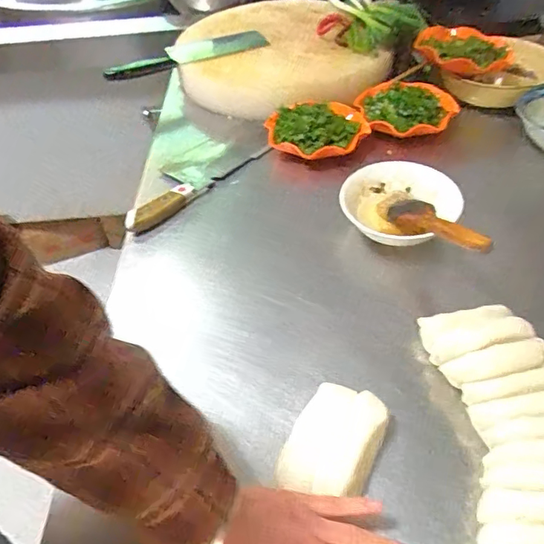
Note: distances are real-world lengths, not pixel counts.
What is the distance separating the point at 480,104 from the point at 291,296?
503mm

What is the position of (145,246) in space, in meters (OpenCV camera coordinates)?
(-0.166, -0.033, 0.629)

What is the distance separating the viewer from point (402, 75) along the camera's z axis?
84.2 cm

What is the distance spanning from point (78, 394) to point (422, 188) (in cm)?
50.2

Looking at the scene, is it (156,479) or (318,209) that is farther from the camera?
(318,209)

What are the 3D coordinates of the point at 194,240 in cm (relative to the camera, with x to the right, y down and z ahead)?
(-10.3, -4.3, 63.8)

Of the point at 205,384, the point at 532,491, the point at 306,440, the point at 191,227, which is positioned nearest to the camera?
the point at 532,491

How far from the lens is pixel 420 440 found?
43.4 centimetres

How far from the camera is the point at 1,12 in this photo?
130.0cm

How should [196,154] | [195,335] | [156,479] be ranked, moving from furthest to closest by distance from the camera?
[196,154] → [195,335] → [156,479]

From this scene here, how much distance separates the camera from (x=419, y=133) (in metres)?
0.76

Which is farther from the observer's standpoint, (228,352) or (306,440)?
(228,352)

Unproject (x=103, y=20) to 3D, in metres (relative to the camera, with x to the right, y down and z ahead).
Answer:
(-0.451, -0.674, 1.276)

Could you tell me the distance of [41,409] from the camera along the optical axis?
280mm

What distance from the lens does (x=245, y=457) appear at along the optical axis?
0.42 m

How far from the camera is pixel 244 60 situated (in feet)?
2.97

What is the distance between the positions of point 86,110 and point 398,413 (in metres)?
1.32

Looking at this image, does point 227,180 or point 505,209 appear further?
point 505,209

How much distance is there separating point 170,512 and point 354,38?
890 millimetres

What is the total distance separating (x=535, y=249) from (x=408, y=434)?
50.2cm

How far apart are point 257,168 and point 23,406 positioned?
1.722ft

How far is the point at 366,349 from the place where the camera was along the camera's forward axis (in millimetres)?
503

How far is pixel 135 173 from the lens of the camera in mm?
1504
